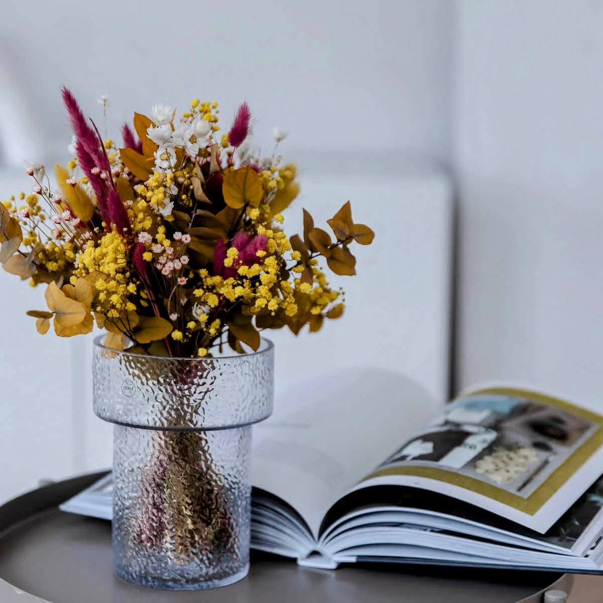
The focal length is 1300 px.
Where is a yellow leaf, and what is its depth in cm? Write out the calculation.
Location: (74, 195)
Edge pixels: (55, 166), (90, 219)
Size in pixels = sqrt((90 - 55)^2 + (219 - 166)^2) = 64 px
Real size: about 5.2 cm
Distance from the camera = focal length * real size / size in pixels = 1300 * 5.2 / 64 = 105.6 cm
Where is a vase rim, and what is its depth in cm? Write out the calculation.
Location: (261, 349)
Edge pixels: (94, 344), (268, 352)
Size in pixels = sqrt((268 - 94)^2 + (352 - 344)^2) = 174 px
Real size: about 15.2 cm
Distance from the camera = focal length * real size / size in pixels = 1300 * 15.2 / 174 = 113.6 cm
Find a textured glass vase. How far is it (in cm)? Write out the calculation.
Location: (182, 462)
Edge pixels: (180, 588), (184, 359)
Size in pixels = sqrt((184 - 180)^2 + (588 - 359)^2) = 229 px
Real size: about 19.3 cm
Distance from the camera = focal length * real size / size in pixels = 1300 * 19.3 / 229 = 109.6 cm
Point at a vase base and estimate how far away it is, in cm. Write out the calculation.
Location: (184, 585)
Edge pixels: (120, 579), (247, 573)
Size in pixels = sqrt((247 - 120)^2 + (579 - 573)^2) = 127 px
Real size: about 10.9 cm
Distance from the camera = focal length * real size / size in pixels = 1300 * 10.9 / 127 = 111.6 cm
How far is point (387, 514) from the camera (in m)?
1.147
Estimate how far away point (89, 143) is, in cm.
103.4
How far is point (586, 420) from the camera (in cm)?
136.7
